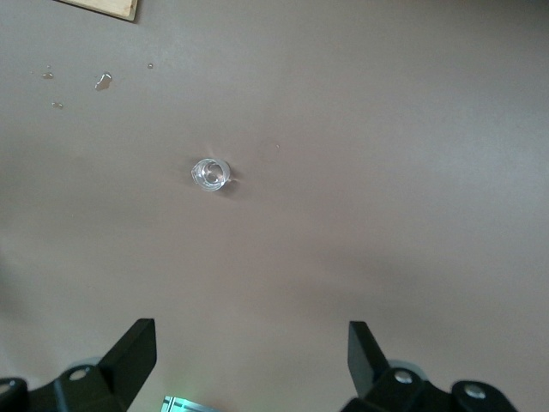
<question>Is it the case that the surface at [55, 38] lies farther from the camera than the surface at [43, 379]?</question>
<answer>no</answer>
<question>distance from camera to the surface at [533, 30]? Answer in meters.</question>
<answer>roughly 0.495 m</answer>
<question>How much distance separates the camera from the surface at [412, 61]? Answer in meters.</question>
<answer>roughly 0.509 m</answer>
<question>Compute the depth of the surface at [246, 280] in camera coordinates. Answer in meters.</question>
<answer>roughly 0.590 m</answer>
